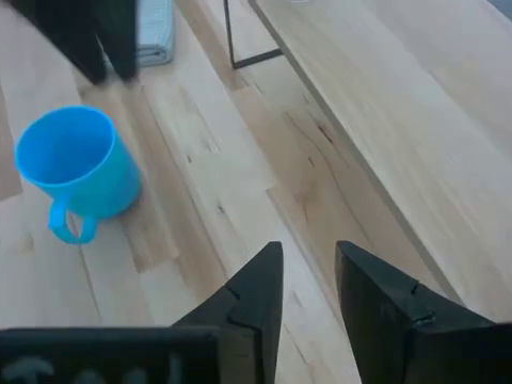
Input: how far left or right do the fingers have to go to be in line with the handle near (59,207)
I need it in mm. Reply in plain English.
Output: The lateral offset of the handle near (59,207) from the gripper fingertips is 192 mm to the left.
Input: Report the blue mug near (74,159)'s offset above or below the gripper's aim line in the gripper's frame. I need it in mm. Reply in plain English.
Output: The gripper's vertical error to the blue mug near (74,159), expressed in its own frame, is 37 mm down.
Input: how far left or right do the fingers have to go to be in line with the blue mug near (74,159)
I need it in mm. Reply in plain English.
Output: The lateral offset of the blue mug near (74,159) from the gripper fingertips is 222 mm to the left.
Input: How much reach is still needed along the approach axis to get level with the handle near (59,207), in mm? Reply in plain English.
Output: Looking down the gripper's axis, the fingertips are behind the handle near (59,207) by 171 mm.
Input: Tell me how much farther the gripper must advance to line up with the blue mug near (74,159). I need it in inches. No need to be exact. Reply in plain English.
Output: The forward distance from the fingertips along the approach axis to the blue mug near (74,159) is 10 in.
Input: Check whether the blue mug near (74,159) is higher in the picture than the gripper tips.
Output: Yes.
